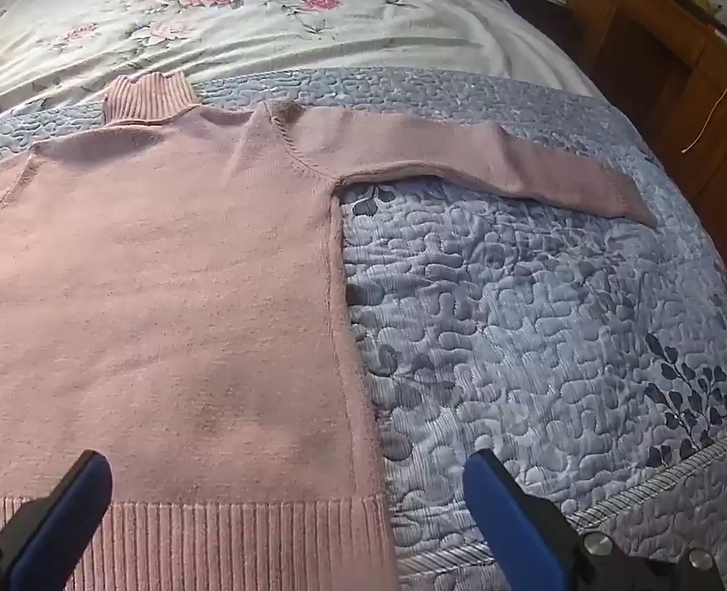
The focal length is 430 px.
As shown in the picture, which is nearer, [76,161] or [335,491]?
[335,491]

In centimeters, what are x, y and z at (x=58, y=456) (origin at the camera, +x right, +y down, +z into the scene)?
(-22.6, 11.9, 24.5)

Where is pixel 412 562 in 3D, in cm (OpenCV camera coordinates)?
(4.2, 18.3, 25.6)

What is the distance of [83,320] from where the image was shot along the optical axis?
1.038 ft

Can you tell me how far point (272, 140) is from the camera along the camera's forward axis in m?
0.47

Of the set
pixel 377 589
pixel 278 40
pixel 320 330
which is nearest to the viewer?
pixel 377 589

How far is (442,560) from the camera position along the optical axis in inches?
10.17

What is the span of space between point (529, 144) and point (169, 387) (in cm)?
51.5

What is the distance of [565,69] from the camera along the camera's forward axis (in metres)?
0.76

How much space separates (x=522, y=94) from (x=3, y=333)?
781 mm

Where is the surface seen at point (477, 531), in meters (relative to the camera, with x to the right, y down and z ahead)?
(0.090, 0.166, 0.270)

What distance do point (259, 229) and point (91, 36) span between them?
699 mm

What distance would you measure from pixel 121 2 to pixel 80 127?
0.54m

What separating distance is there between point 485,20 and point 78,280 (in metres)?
0.99

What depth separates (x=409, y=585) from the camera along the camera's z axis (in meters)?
0.25

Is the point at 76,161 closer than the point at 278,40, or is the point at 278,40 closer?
the point at 76,161

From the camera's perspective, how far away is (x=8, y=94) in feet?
1.65

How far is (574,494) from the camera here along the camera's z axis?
0.941ft

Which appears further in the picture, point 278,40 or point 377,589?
point 278,40

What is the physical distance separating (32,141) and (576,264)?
0.73 m

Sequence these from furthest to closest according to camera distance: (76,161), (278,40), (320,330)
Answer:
(278,40), (76,161), (320,330)

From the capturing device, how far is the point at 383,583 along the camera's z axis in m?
0.24

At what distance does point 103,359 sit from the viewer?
30.0 centimetres
